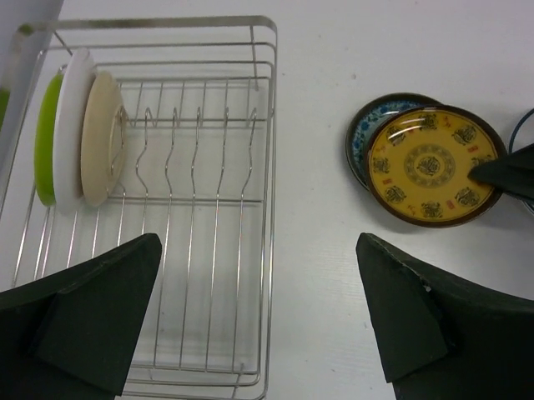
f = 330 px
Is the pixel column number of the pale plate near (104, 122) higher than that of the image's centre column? no
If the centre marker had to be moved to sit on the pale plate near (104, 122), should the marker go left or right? left
